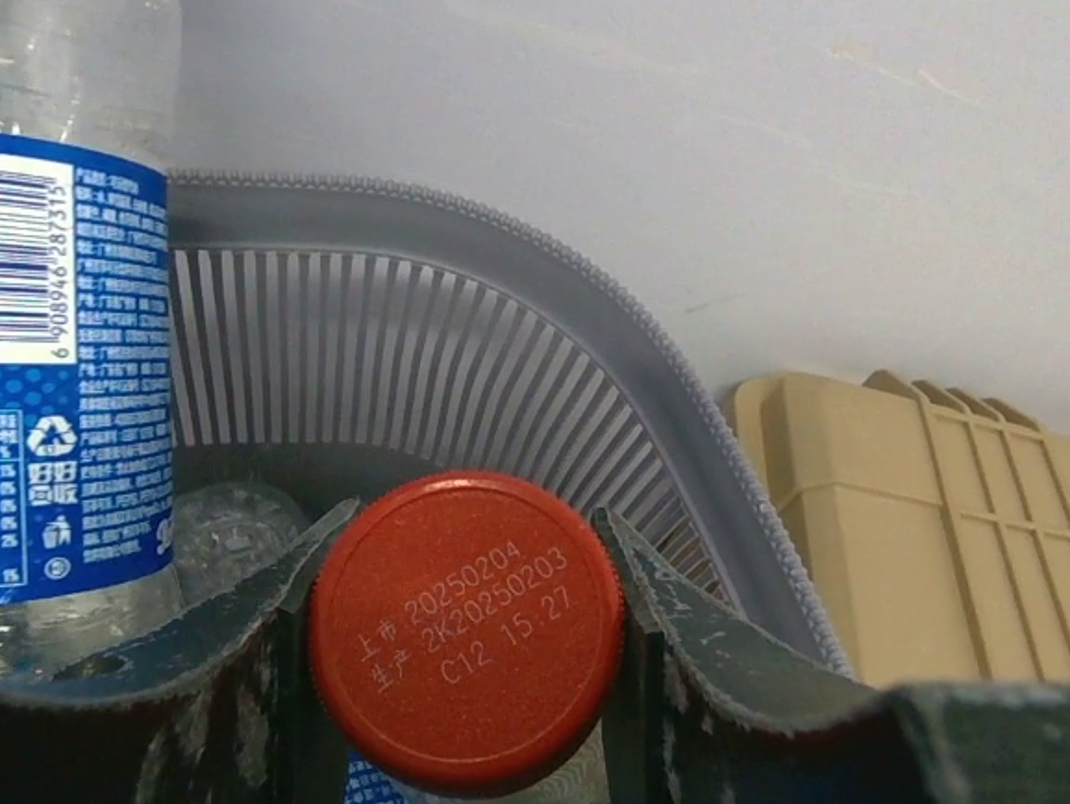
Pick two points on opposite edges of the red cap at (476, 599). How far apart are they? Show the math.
Real span: about 4.1 cm
Edge pixels: (404, 781), (524, 481)
Span in the image = sqrt((524 - 404)^2 + (781 - 481)^2) = 323 px
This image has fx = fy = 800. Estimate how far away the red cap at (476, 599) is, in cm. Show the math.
Distance from the camera = focal length * real span / span in the image = 800 * 4.1 / 323 = 10.2 cm
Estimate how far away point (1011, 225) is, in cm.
28.2
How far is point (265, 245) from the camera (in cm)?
20.4
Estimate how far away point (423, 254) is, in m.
0.21
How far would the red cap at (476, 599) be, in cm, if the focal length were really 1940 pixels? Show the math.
Distance from the camera = focal length * real span / span in the image = 1940 * 4.1 / 323 = 24.6 cm
